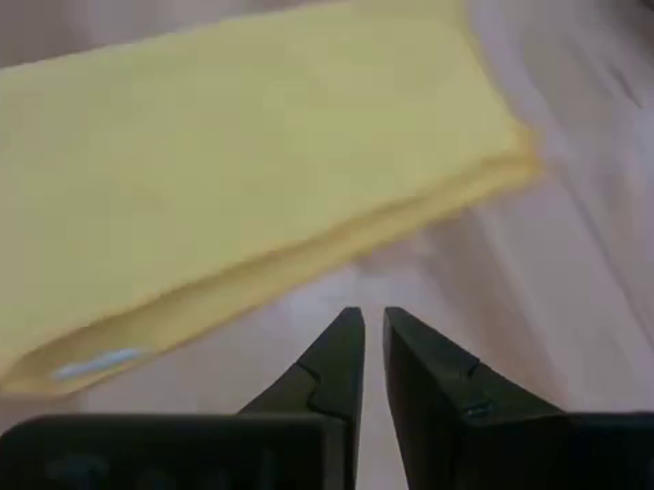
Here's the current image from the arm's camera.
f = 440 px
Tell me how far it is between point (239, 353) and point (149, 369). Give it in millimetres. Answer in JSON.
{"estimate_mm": 39}
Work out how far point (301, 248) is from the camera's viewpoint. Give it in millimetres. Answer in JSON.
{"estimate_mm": 223}
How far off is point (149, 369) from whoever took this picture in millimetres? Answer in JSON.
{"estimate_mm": 189}
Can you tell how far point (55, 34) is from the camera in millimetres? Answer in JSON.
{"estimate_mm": 224}
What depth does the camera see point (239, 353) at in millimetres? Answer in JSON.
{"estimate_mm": 201}
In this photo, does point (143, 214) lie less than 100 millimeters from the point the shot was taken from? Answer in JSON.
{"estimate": false}
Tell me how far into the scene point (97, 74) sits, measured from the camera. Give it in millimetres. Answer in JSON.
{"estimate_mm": 223}
